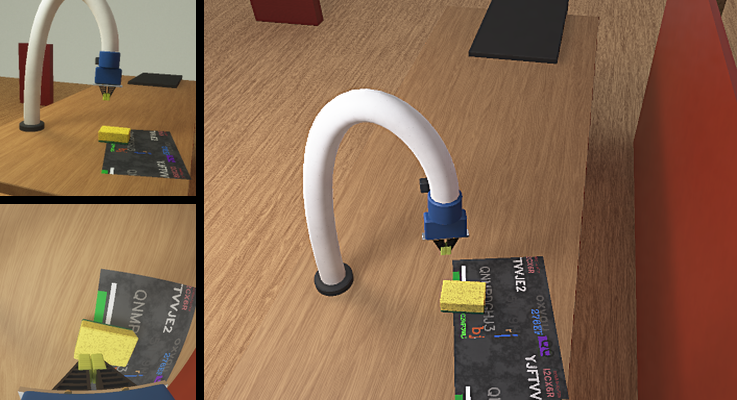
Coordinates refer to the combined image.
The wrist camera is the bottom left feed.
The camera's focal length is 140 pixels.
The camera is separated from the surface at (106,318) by 25 centimeters.
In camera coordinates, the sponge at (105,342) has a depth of 22 centimeters.
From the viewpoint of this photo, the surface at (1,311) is 23 centimeters away.
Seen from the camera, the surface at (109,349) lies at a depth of 22 centimeters.
